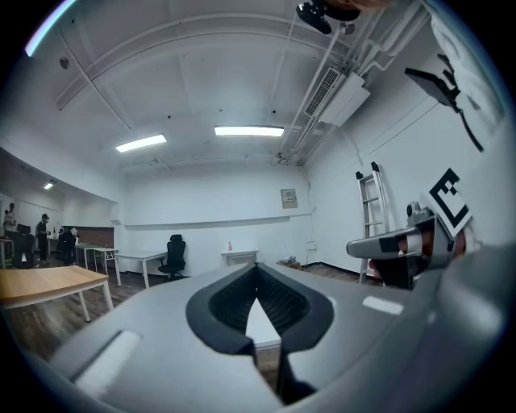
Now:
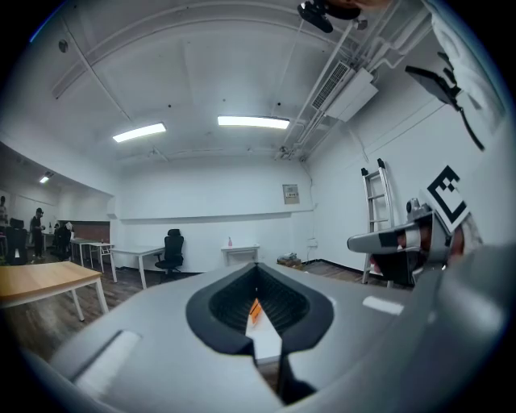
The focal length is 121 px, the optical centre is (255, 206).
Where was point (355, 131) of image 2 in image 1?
[350, 135]
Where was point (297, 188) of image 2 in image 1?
[294, 192]
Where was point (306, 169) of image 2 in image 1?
[304, 174]
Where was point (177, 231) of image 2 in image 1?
[179, 236]
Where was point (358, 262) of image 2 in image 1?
[355, 265]
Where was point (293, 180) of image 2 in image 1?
[291, 184]
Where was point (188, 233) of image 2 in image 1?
[189, 238]
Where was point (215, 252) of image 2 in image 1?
[216, 256]
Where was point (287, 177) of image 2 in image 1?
[285, 181]
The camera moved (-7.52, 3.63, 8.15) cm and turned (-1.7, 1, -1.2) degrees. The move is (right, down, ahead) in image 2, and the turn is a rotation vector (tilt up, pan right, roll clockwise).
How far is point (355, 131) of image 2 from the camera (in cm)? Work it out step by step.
In image 1: (350, 135)
Lens distortion: too large to triangulate
Estimated depth: about 154.4 cm
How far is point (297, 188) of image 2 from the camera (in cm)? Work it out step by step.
In image 1: (294, 192)
Lens distortion: small
With the camera's turn undone = (294, 192) rotated by (1.7, -1, 1.2) degrees = (292, 189)
Parallax in x = 292 - 297 = -5 px, too small to triangulate
Estimated depth: about 297.7 cm
